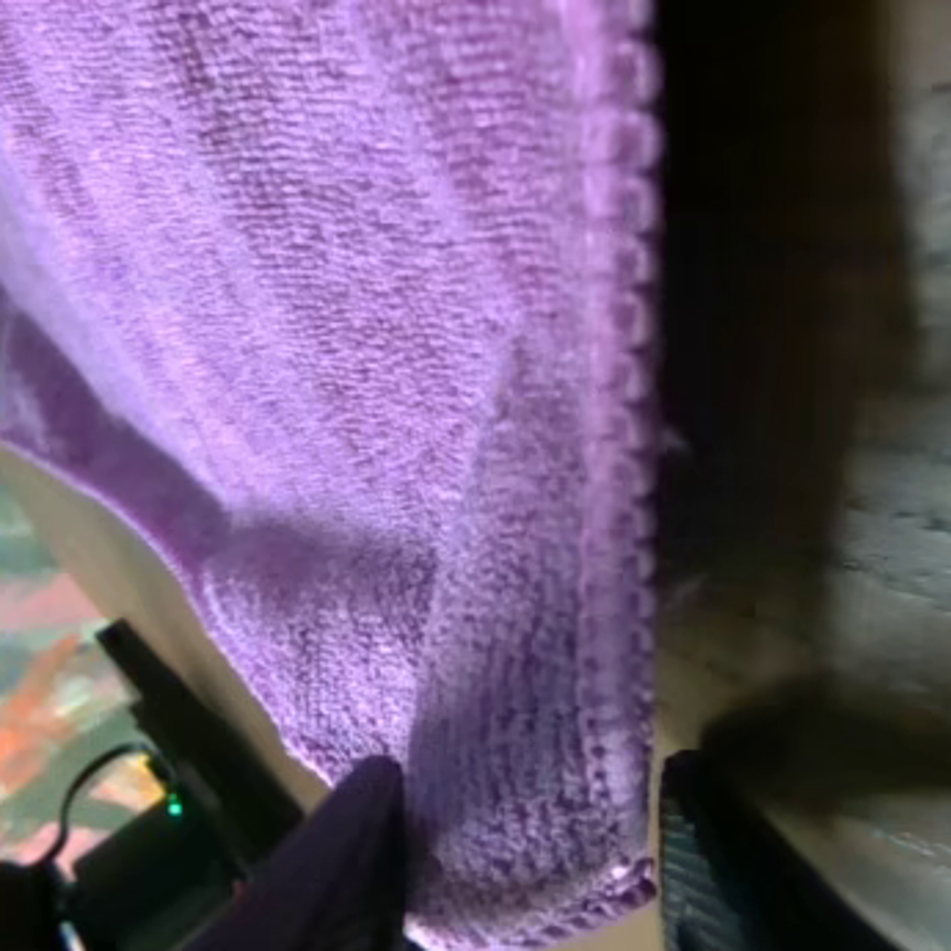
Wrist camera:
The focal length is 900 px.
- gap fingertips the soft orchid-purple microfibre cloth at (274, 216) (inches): 2.7
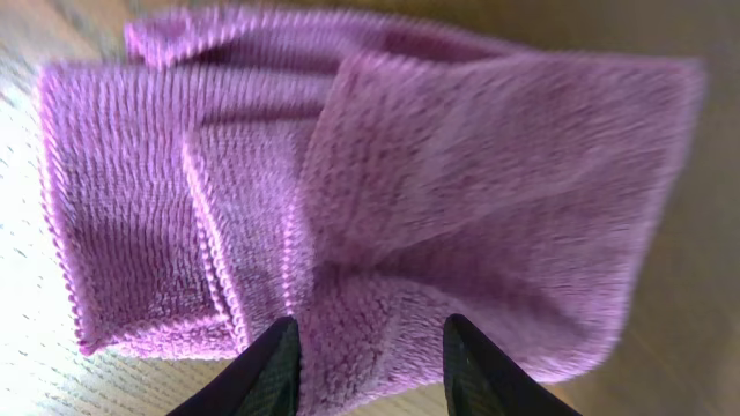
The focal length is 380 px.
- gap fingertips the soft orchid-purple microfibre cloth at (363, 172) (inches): 2.0
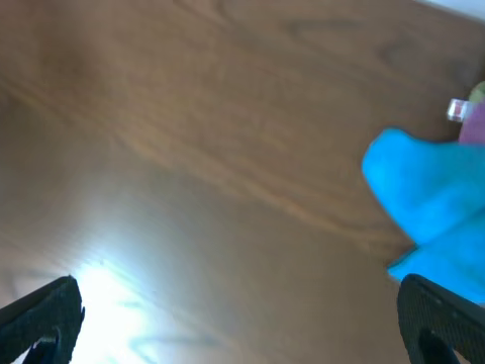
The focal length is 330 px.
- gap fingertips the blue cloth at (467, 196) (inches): 15.4
